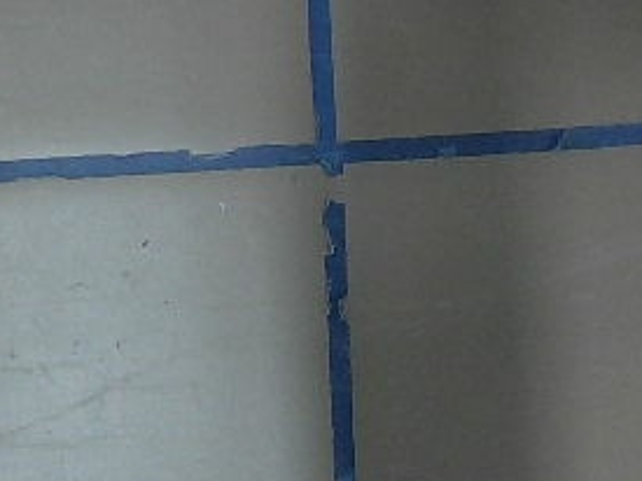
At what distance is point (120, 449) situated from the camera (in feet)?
1.653

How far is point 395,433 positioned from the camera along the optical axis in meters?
0.514

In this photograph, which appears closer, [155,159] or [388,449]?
[155,159]

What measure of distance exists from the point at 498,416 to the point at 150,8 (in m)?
0.247

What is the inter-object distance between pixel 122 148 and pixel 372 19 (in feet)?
0.413

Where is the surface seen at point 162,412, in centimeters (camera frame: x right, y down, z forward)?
(-7.4, 8.0, 50.3)

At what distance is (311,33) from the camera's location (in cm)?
48.1

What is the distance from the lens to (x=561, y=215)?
1.653 feet

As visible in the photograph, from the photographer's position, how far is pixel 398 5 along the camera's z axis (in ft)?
1.582

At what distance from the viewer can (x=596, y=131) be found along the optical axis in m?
0.498

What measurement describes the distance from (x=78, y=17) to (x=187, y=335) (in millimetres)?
153

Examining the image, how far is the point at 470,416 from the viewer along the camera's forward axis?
0.516 metres

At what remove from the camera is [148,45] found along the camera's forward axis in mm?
475

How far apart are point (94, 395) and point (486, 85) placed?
229 mm

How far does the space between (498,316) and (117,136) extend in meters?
0.193

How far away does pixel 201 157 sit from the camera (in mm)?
486

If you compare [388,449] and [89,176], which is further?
[388,449]

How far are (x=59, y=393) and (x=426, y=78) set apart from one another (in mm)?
222

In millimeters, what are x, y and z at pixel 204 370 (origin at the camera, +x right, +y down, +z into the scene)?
(-54, 60, 501)

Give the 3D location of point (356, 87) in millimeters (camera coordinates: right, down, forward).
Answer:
(15, -69, 487)
